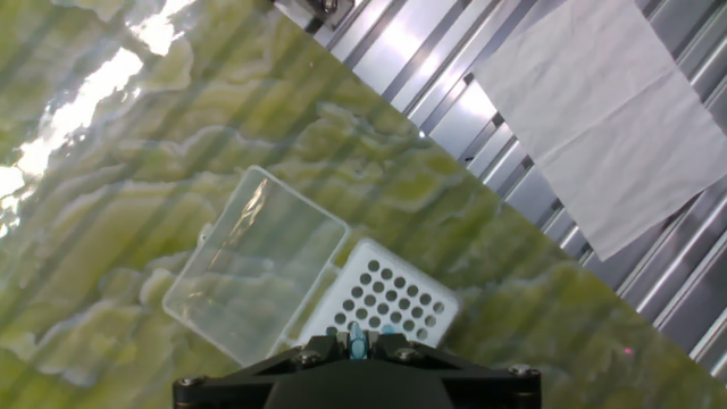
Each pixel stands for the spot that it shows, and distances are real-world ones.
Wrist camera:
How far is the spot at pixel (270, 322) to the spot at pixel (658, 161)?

Approx. 32.8 centimetres

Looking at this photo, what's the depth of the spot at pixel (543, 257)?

Approx. 40.3 centimetres

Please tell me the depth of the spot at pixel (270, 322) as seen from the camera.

Approx. 39.6 centimetres

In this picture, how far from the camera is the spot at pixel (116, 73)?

Approx. 39.4 centimetres

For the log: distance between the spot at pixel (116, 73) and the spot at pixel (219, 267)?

Approx. 16.8 centimetres

